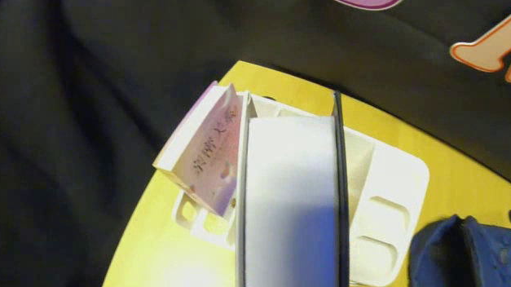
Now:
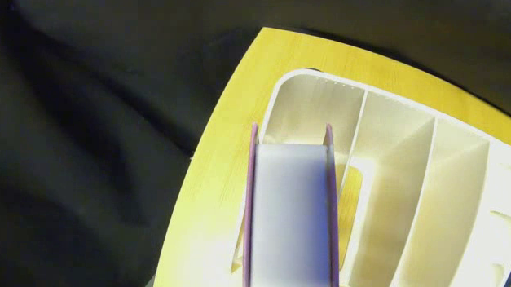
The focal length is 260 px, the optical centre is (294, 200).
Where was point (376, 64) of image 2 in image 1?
[322, 96]
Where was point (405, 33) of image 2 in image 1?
[342, 69]
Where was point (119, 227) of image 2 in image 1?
[95, 215]
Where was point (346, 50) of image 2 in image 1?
[300, 84]
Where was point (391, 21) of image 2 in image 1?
[330, 60]
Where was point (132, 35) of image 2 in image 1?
[142, 54]
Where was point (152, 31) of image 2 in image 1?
[157, 54]
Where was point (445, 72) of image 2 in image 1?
[380, 103]
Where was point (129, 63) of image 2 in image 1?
[135, 75]
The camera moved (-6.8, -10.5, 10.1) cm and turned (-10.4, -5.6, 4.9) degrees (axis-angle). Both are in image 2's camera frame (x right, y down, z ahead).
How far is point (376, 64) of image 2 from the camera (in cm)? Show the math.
Same point in image 1: (322, 96)
Lens distortion: too large to triangulate
Estimated depth ≈ 44.6 cm
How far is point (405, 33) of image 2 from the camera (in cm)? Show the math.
Same point in image 1: (342, 69)
Lens distortion: too large to triangulate
Estimated depth ≈ 32.7 cm
